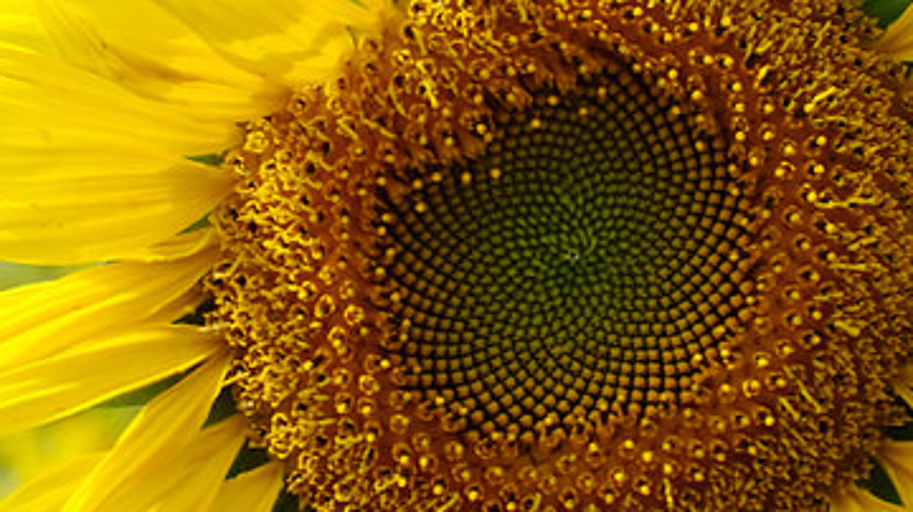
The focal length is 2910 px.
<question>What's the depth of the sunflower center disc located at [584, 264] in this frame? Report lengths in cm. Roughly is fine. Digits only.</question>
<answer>36</answer>
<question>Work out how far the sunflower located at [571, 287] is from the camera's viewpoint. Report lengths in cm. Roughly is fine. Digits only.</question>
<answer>36</answer>
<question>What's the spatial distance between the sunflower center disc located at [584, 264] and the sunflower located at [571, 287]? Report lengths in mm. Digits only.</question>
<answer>3</answer>
